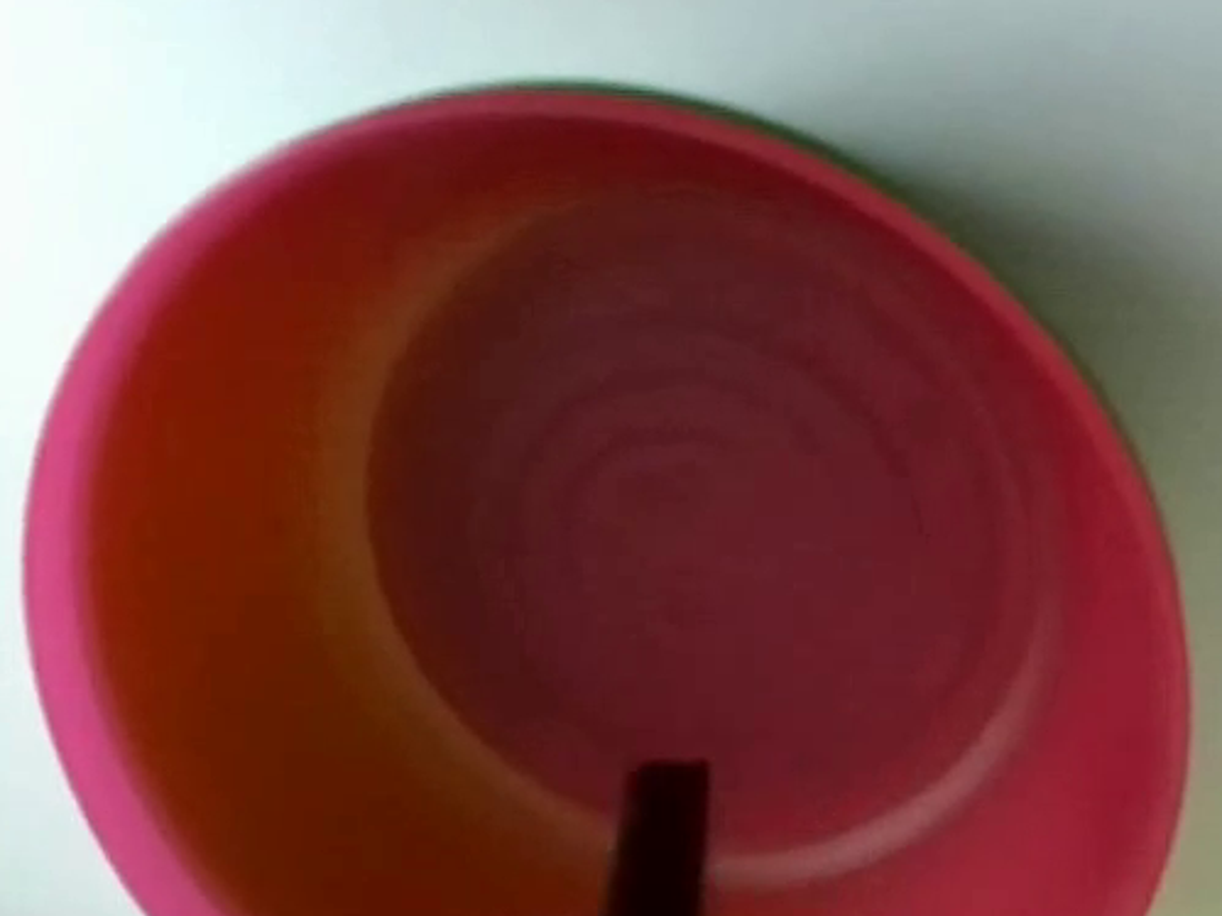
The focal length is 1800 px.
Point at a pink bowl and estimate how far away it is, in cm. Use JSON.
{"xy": [574, 459], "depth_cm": 22.5}
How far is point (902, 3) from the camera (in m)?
0.197
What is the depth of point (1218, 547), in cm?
21.6
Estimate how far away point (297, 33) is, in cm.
21.1
